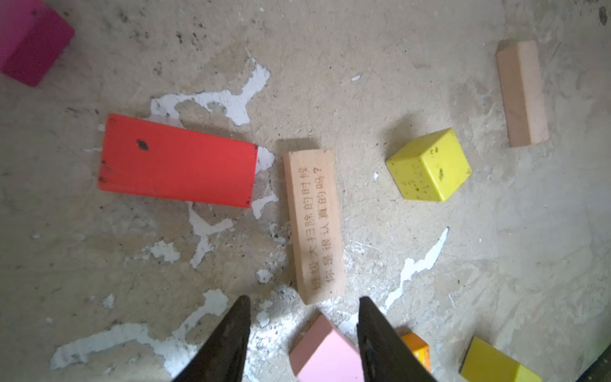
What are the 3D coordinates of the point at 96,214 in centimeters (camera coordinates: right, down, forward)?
(-9.3, 1.1, 9.6)

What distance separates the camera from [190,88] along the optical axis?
4.22 inches

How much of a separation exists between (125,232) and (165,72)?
7.3cm

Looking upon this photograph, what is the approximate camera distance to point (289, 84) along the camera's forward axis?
12.3 centimetres

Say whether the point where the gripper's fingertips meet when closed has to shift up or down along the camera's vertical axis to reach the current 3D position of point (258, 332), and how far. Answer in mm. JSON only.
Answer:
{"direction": "down", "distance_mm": 23}

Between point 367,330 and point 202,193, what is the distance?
0.086m

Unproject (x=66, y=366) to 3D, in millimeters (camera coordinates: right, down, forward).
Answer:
(-102, 72, 92)

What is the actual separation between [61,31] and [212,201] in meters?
0.088

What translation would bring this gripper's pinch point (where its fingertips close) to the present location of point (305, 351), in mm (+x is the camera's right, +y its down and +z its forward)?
(1, 32, 23)

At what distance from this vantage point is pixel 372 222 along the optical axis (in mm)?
141

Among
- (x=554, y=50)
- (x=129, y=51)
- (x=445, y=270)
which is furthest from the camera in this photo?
(x=554, y=50)

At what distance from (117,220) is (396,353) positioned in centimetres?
12.2

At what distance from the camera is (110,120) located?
0.085m

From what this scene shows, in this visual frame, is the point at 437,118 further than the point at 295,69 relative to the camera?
Yes

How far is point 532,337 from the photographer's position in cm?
19.3

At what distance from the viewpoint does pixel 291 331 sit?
0.124 meters

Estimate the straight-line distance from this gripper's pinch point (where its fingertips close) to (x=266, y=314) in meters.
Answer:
0.036

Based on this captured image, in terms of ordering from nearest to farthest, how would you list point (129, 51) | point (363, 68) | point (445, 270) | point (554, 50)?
point (129, 51) < point (363, 68) < point (445, 270) < point (554, 50)

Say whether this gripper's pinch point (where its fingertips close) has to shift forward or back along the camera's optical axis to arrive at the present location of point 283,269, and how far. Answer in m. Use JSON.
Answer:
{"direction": "forward", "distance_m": 0.029}

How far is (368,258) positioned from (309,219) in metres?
0.055

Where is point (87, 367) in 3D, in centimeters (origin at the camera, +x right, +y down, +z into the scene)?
(-9.5, 7.4, 9.5)

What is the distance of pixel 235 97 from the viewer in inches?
4.48

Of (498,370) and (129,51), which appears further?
(498,370)

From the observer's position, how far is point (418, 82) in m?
0.152

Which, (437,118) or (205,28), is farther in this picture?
(437,118)

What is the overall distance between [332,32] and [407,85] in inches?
2.41

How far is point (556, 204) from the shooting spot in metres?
0.205
